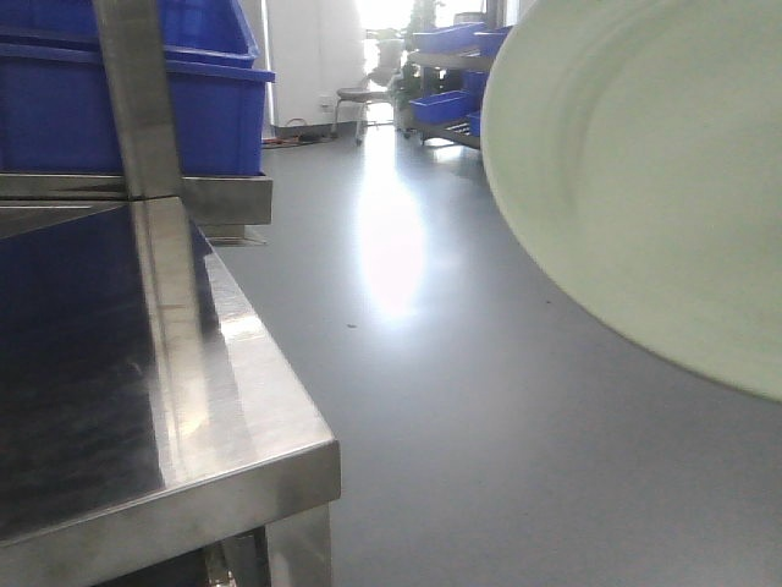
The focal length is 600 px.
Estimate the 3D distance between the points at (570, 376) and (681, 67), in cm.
164.9
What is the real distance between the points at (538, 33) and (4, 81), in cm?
71.1
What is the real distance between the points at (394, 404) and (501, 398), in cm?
30.5
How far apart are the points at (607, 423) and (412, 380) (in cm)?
56.4
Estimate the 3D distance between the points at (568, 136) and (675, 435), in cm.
144.9
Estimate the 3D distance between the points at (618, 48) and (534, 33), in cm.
3.9
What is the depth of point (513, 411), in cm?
164.8
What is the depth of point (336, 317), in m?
2.198
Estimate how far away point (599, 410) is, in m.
1.628
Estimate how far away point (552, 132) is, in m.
0.250
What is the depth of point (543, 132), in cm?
25.0
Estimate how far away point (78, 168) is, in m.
0.767
